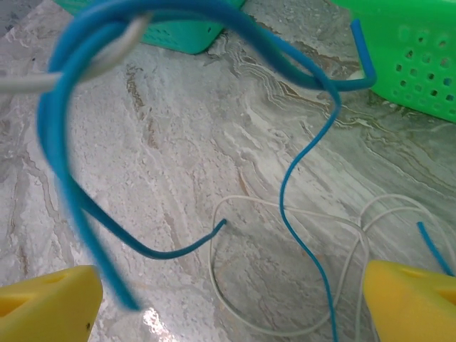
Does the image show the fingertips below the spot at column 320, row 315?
No.
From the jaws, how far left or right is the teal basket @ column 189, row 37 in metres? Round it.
0.03 metres to the left or so.
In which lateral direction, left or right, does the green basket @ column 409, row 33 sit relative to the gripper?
My answer: right.
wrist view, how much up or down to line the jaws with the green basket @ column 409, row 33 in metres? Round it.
Jog 0.07 metres up.
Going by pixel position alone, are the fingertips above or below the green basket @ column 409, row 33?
The fingertips appear below the green basket @ column 409, row 33 in the 2D image.
